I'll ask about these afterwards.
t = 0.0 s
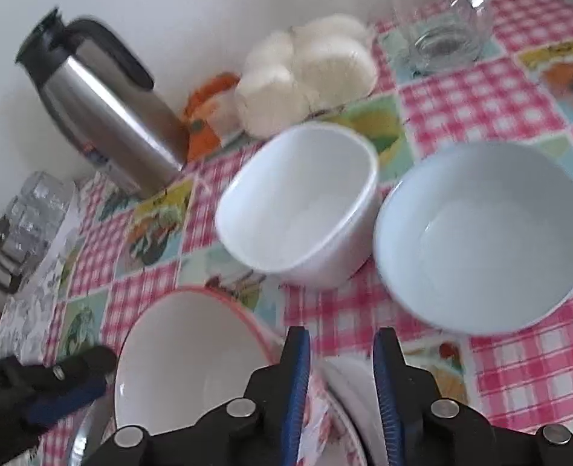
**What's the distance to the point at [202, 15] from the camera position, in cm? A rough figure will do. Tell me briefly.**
Looks like 47 cm.

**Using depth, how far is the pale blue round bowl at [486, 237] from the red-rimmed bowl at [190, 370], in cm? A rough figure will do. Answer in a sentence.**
I'd say 17 cm.

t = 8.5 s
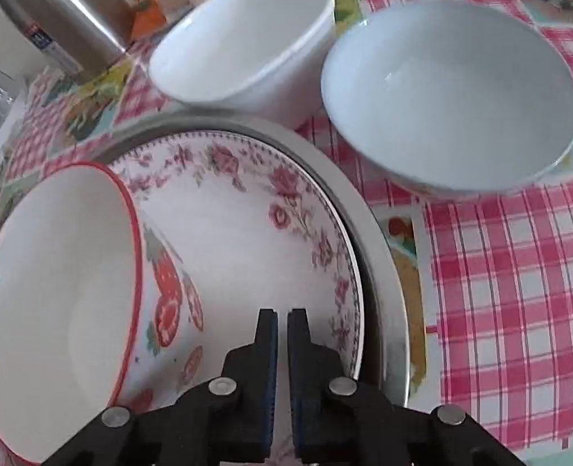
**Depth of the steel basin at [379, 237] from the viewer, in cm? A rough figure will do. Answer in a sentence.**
The steel basin at [379, 237] sits about 11 cm away.

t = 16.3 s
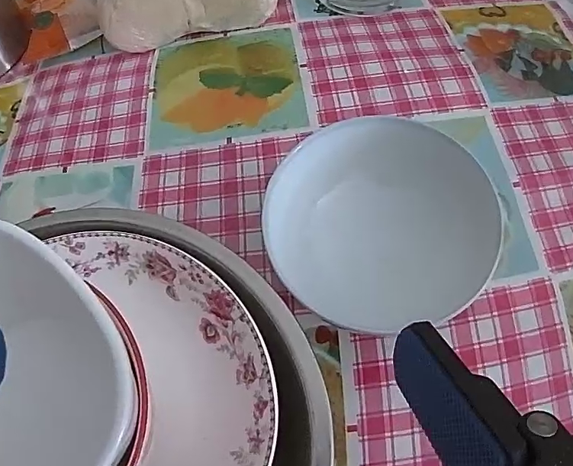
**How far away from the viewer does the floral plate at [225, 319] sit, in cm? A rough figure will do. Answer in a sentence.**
I'd say 21 cm.

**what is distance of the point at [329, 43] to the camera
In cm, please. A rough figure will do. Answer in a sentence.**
I'd say 35 cm.

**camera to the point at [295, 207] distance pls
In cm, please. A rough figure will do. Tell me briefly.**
About 23 cm from the camera.

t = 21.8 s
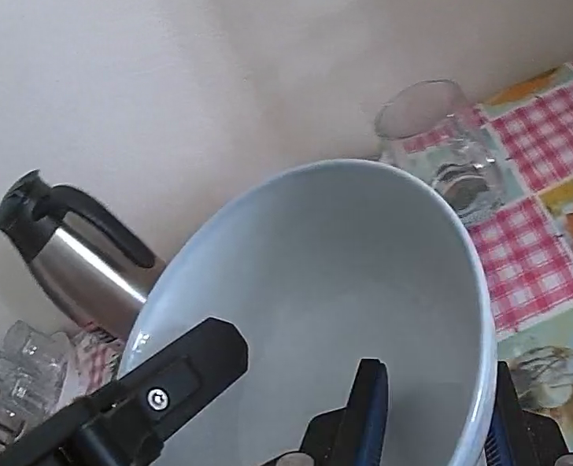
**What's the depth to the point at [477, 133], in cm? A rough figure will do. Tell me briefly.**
Roughly 36 cm.

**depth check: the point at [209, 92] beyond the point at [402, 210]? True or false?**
true

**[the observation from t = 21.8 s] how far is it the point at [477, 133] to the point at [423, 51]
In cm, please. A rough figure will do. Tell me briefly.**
Around 21 cm, point to point.

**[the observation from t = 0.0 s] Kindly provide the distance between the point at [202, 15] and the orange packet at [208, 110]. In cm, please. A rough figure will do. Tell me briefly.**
Best guess: 18 cm.

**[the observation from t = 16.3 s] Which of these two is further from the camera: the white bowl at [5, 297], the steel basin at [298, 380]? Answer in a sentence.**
The more distant is the steel basin.

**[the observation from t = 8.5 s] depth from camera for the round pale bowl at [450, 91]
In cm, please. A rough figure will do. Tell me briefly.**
15 cm.

